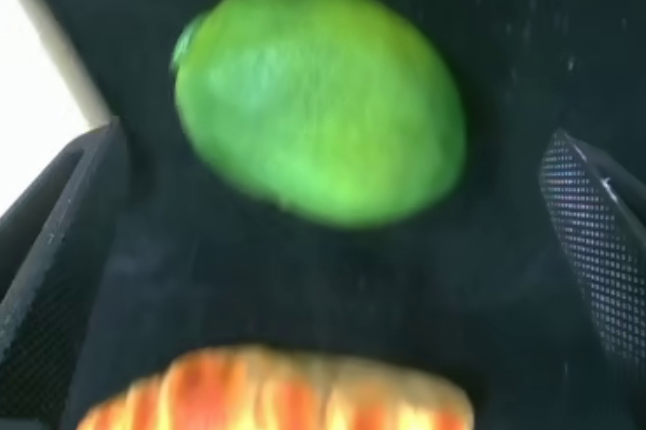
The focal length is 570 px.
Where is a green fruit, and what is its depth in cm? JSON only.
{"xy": [320, 107], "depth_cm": 13.4}
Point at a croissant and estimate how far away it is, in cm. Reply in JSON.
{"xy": [253, 411], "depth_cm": 19.6}
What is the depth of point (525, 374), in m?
0.21
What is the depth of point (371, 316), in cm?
21.2
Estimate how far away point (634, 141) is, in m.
0.18
